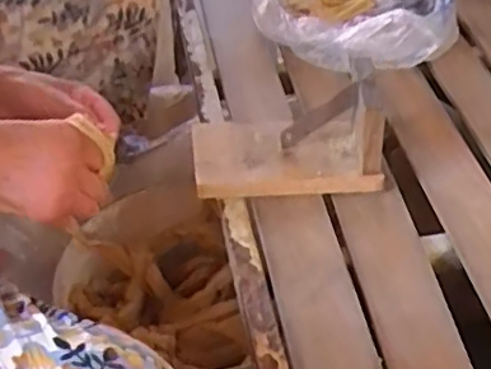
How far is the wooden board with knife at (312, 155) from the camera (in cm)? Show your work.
Edge pixels: (192, 143), (383, 135)
Physical size parallel to the image plane ~ 16.3 cm
Size in the image = sqrt((383 - 192)**2 + (143 - 135)**2) = 191 px
Focal length ~ 740 px
Distance from the camera = focal length * physical size / size in the image = 740 * 16.3 / 191 = 63.2 cm
